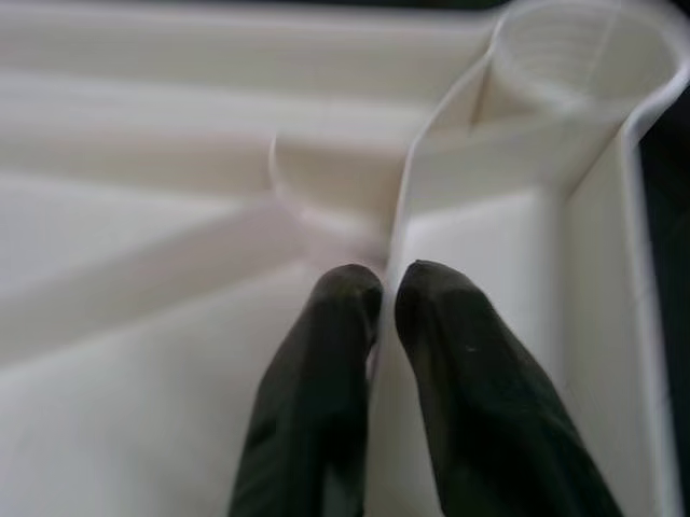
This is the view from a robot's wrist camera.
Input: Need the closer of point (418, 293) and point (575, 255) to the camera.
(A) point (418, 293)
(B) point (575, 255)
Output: A
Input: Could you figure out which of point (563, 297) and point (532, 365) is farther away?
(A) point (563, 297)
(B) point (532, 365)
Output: A
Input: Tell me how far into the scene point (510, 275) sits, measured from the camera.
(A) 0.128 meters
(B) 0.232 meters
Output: A
